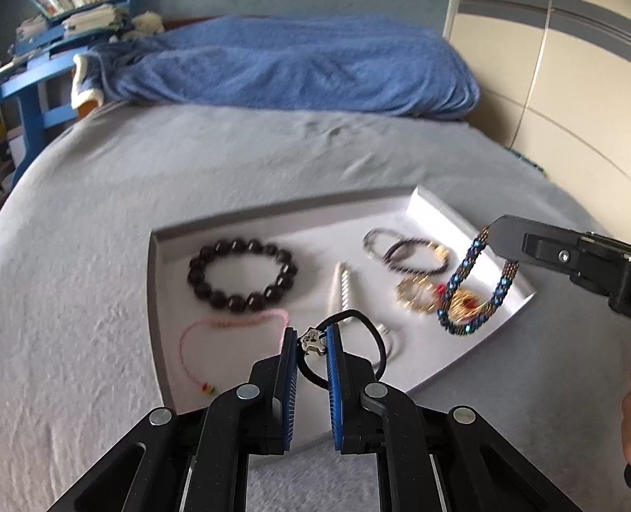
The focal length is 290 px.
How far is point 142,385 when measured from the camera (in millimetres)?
149

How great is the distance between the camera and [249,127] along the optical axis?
53.6 cm

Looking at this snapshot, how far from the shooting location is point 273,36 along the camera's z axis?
80.3 cm

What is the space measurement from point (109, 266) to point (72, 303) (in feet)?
0.174

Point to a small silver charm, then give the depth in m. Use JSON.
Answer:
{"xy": [311, 343], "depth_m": 0.117}

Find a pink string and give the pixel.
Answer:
[220, 323]

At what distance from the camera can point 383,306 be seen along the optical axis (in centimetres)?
22.4

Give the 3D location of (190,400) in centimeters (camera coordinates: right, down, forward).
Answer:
(-7.3, 8.3, 14.0)

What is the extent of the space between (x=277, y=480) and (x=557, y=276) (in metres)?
0.405

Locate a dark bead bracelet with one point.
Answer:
(241, 276)

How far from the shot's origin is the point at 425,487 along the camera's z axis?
0.042 metres

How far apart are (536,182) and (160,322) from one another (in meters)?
0.834

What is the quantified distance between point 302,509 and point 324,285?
0.168m

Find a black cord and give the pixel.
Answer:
(363, 331)

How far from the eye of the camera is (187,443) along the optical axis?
61mm

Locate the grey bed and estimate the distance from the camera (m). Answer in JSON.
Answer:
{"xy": [80, 331], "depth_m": 0.164}

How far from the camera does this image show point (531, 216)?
0.414 metres

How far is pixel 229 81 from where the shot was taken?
0.711m

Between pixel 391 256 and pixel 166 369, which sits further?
pixel 391 256

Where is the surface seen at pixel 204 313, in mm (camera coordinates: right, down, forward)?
(-82, 42, 198)

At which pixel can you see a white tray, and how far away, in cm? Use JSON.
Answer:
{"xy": [426, 201], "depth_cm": 31.4}

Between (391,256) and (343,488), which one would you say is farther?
(391,256)

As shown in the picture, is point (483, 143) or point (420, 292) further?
point (483, 143)
